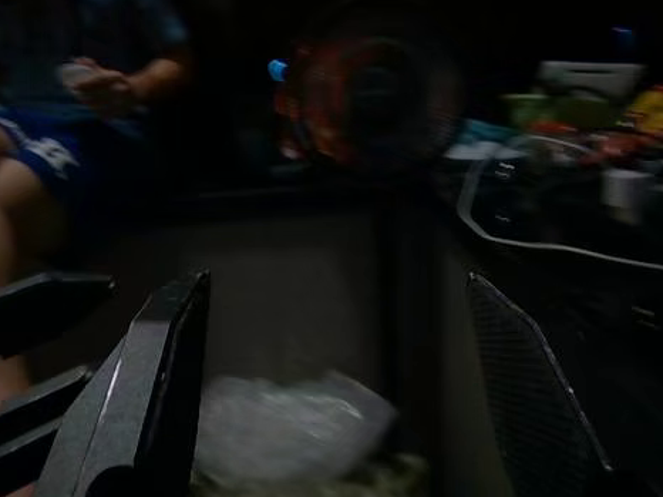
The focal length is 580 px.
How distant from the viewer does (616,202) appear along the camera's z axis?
0.599 meters

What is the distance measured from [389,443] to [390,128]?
1.876ft

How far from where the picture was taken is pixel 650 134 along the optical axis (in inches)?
35.64

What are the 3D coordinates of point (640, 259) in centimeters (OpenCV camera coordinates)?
(27.4, 0.9, 53.9)

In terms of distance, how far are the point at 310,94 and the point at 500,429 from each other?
3.234 feet

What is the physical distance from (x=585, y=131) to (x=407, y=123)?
0.936 ft

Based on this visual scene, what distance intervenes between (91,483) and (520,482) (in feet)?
0.190

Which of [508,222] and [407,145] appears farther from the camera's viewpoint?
[407,145]

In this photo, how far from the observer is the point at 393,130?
102.4 centimetres

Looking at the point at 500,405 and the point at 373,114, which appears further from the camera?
the point at 373,114

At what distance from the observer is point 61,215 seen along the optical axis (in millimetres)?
935

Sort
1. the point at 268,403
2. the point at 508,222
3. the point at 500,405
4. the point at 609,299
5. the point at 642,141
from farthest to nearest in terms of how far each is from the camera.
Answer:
1. the point at 268,403
2. the point at 642,141
3. the point at 508,222
4. the point at 609,299
5. the point at 500,405

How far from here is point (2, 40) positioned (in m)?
1.010

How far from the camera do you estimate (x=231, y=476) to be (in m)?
0.982

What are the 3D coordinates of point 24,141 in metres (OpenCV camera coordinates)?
(-0.503, -0.175, 0.913)

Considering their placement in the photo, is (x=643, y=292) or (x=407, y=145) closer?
(x=643, y=292)

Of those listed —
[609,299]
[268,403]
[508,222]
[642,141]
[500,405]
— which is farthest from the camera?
[268,403]

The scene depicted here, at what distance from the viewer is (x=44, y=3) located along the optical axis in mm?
984

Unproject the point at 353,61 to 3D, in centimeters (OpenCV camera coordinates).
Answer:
(3.8, -32.6, 100.3)

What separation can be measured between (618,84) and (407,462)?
34.72 inches

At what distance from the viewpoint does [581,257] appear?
1.845 ft

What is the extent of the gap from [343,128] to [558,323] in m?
0.971

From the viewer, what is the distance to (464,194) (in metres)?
0.822
